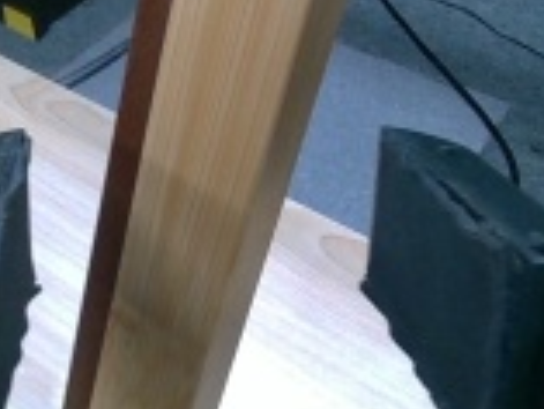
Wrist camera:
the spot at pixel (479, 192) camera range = 9 cm
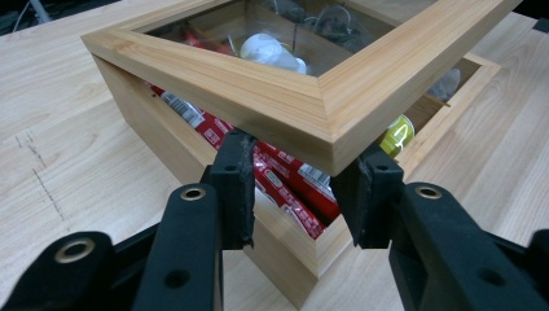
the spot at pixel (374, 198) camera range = 8 cm
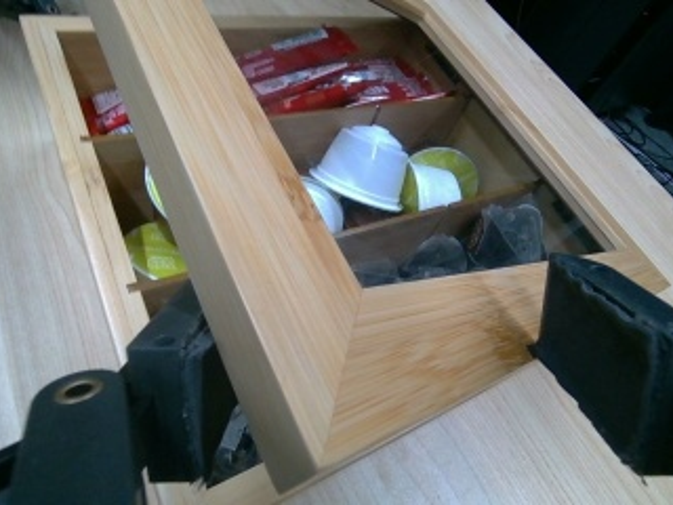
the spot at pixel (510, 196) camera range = 24 cm
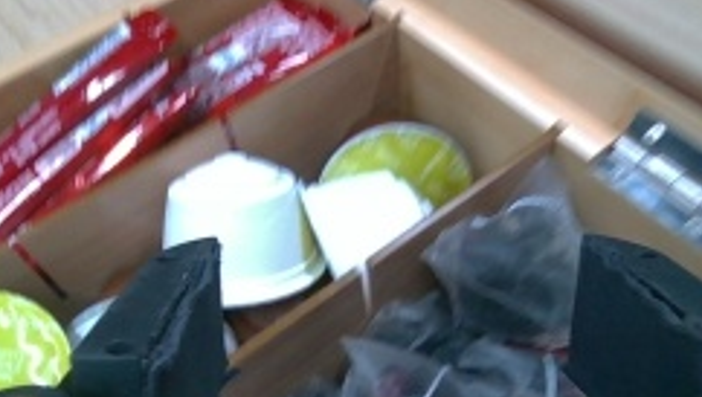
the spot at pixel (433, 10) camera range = 21 cm
